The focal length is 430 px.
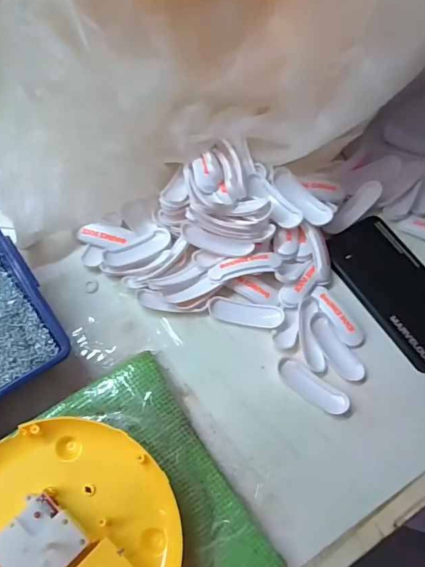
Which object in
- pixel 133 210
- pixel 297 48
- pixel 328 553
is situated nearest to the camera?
pixel 328 553

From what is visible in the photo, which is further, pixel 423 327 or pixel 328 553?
pixel 423 327

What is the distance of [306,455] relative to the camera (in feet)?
1.227

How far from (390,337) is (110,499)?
29.6 cm

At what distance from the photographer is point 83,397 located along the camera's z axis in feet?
1.190

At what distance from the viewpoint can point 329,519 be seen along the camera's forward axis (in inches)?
13.75

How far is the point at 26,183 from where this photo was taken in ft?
1.346

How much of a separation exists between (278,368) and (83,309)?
0.197 m

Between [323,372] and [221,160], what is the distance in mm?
224

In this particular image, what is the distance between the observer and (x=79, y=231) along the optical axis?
0.446m

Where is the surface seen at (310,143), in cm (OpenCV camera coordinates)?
(8.0, -11.3, 40.0)

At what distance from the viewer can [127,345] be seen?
0.409 metres

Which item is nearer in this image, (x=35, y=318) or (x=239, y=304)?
(x=35, y=318)

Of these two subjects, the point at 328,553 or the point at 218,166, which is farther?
the point at 218,166

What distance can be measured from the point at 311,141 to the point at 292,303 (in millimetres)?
140

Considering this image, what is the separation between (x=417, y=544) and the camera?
3.179ft

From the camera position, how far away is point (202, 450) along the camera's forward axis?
353 mm

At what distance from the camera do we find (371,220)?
0.484 metres

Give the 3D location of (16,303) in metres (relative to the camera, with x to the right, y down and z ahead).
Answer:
(-0.175, 0.019, 0.368)

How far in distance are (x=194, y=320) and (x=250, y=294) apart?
2.36 inches

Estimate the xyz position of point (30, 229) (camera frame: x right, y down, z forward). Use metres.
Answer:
(-0.173, -0.049, 0.405)

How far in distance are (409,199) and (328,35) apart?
219 millimetres

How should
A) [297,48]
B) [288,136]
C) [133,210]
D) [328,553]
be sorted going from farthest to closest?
[133,210] → [288,136] → [297,48] → [328,553]
